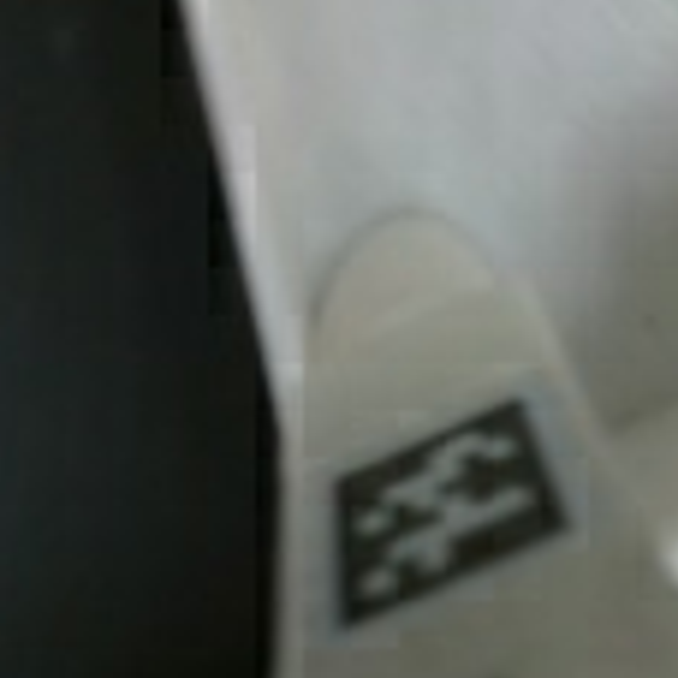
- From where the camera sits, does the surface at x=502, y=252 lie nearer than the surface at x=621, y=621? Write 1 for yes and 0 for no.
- 0
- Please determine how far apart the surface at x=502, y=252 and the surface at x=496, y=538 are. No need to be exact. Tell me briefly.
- Around 7 centimeters, point to point.
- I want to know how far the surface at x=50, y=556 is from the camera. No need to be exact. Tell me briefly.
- About 15 centimeters.
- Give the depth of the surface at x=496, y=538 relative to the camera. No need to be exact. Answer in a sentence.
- I'd estimate 8 centimeters.
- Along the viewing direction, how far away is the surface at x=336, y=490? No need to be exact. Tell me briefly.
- Roughly 10 centimeters.
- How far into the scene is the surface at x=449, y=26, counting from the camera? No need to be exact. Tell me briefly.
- Roughly 14 centimeters from the viewpoint.
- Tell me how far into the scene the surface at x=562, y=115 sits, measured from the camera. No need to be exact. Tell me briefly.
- Roughly 14 centimeters from the viewpoint.
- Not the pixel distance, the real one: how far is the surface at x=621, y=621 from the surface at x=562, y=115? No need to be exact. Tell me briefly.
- Estimated: 8 centimeters.
